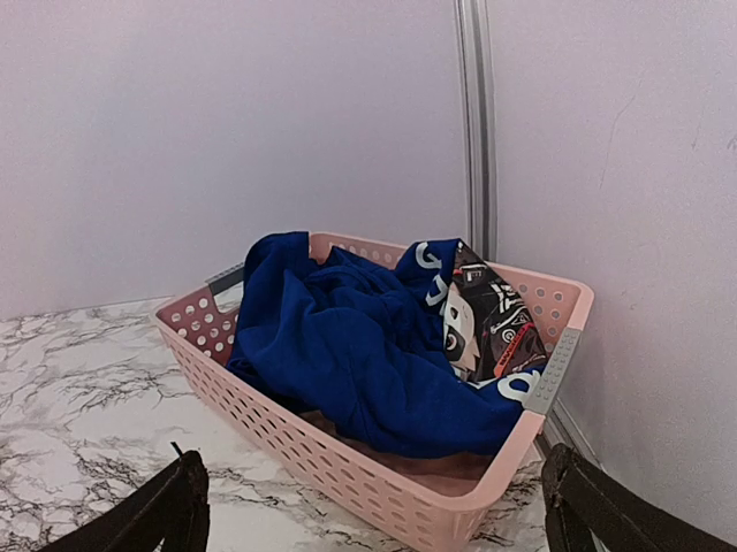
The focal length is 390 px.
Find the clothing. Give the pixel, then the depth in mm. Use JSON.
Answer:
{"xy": [347, 358], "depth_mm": 237}

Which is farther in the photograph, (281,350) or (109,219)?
(109,219)

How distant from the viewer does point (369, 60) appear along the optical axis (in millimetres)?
410

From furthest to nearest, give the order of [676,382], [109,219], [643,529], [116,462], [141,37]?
[109,219], [141,37], [116,462], [676,382], [643,529]

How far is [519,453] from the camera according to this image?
0.146 meters

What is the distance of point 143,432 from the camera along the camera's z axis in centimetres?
27.4

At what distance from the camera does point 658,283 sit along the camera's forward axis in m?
0.201

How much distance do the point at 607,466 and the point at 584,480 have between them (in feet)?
0.839

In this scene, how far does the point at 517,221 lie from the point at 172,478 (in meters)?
0.414

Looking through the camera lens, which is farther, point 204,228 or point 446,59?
point 204,228

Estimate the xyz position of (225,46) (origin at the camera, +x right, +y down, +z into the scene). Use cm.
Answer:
(-16.9, -26.6, 38.4)

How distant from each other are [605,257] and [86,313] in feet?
2.125

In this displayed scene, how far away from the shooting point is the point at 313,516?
207 millimetres

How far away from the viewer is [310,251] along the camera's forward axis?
420mm

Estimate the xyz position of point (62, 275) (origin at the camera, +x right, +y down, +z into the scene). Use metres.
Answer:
(-0.471, 0.002, 0.476)

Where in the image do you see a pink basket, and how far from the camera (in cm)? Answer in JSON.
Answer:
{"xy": [426, 511], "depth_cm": 14.0}

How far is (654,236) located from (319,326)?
0.223m

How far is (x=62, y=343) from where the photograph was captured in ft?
1.352

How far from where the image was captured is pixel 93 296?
0.496 meters
